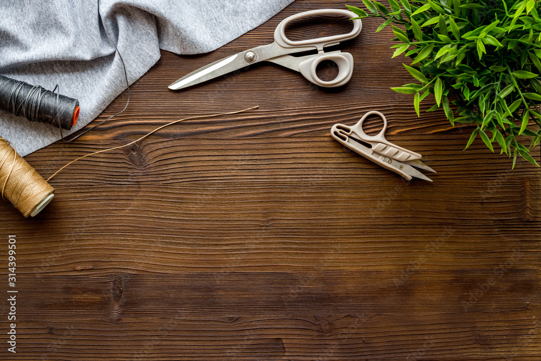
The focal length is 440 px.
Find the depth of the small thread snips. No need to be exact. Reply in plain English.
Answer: Looking through the camera, the small thread snips is about 19 inches away.
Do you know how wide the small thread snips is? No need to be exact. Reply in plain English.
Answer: The true width of the small thread snips is 2 inches.
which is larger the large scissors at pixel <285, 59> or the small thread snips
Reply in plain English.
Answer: Comparing the real dimensions of the large scissors at pixel <285, 59> and the small thread snips, the bigger is the large scissors.
